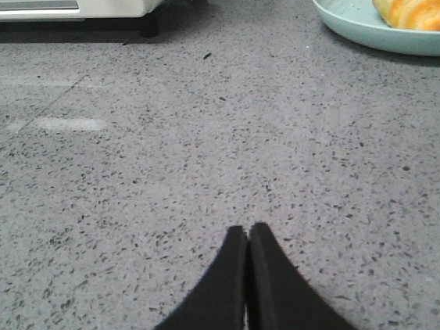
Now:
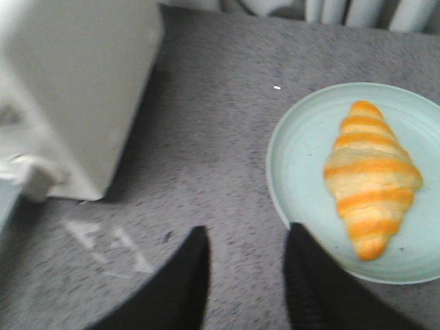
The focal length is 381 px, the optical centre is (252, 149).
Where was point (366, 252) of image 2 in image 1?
[427, 28]
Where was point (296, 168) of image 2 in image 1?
[343, 14]
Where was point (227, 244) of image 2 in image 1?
[271, 57]
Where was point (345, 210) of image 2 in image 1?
[399, 8]
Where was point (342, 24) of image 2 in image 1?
out of view
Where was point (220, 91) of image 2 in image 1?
out of view
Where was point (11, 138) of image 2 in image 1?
out of view
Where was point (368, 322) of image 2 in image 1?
on the gripper
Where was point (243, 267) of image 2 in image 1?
[286, 69]
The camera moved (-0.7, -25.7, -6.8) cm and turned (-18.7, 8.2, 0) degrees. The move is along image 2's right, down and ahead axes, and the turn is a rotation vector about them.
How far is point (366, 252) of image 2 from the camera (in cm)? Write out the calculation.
Match in image 1: (427, 28)
Lens distortion: small
Without the rotation = (427, 28) rotated by (18.7, -8.2, 0) degrees = (388, -118)
Parallax in y = -118 − 252 = -370 px
Pixels from centre = -118 − 149 = -267 px
Depth = (focal length × move down − pixels from centre × move ahead) ÷ parallax = (381 × (-25.7) − (-267) × (-6.8)) ÷ (-370) = (-9791.7 − 1815.6) ÷ (-370) = -11607.3 ÷ (-370) = 31.4 cm
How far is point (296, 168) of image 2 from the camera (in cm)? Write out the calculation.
Match in image 1: (343, 14)
Lens distortion: small
Without the rotation = (343, 14) rotated by (18.7, -8.2, 0) degrees = (298, -145)
Parallax in y = -145 − 168 = -313 px
Pixels from centre = -145 − 149 = -294 px
Depth = (focal length × move down − pixels from centre × move ahead) ÷ parallax = (381 × (-25.7) − (-294) × (-6.8)) ÷ (-313) = (-9791.7 − 1999.2) ÷ (-313) = -11790.9 ÷ (-313) = 37.7 cm
